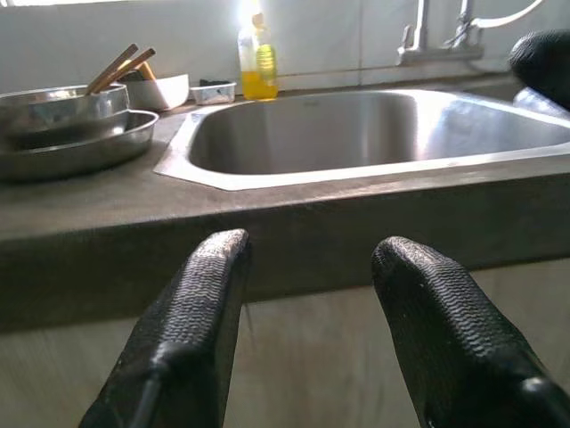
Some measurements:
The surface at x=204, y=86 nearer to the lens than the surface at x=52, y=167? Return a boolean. False
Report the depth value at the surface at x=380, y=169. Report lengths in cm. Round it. 29
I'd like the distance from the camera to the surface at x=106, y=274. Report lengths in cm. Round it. 24
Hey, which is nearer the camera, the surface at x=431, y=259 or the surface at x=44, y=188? surface at x=431, y=259
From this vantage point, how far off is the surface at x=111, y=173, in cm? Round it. 34
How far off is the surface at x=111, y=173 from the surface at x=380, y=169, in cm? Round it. 24
